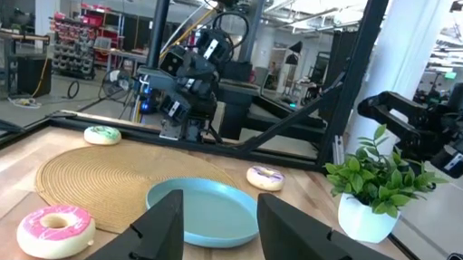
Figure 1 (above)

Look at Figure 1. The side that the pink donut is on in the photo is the left.
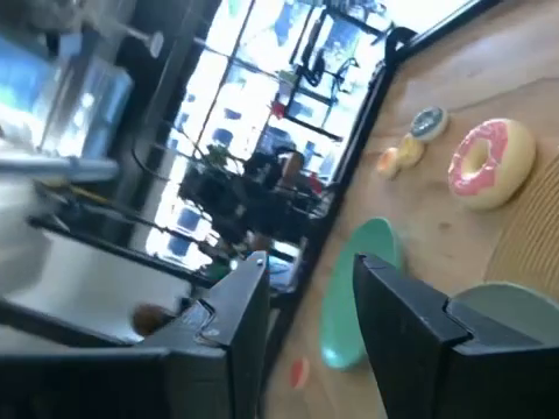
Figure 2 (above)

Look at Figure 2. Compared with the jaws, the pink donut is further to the right in the image.
